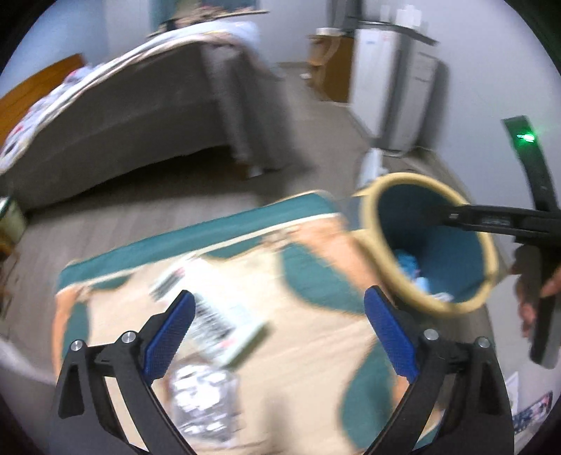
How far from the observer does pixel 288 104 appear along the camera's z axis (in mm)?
1208

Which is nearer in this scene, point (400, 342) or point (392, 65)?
point (400, 342)

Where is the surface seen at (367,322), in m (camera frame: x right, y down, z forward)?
(0.095, 0.100, 0.208)

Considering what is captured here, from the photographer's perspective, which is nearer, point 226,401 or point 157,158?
point 226,401

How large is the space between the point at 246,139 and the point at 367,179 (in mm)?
406

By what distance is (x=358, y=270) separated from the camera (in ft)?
0.82

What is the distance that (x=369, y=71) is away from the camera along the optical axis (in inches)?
28.43

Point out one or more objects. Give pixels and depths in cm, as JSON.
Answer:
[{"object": "crumpled wrapper", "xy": [203, 403], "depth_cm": 15.6}, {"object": "bedroom rug", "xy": [316, 333], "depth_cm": 20.9}]

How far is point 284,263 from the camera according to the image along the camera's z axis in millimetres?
261

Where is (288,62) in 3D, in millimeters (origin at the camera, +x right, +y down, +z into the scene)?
(95, -2265, 2243)

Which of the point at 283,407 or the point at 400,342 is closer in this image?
the point at 400,342

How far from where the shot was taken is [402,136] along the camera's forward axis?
2.689 ft

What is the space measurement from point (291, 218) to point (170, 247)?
0.17 metres

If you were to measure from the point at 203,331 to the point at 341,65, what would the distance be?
4.971 feet

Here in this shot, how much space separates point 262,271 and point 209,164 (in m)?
0.68

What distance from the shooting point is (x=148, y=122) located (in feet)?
1.66

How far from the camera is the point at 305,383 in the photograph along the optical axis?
0.581 feet

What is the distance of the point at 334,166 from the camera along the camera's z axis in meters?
0.78
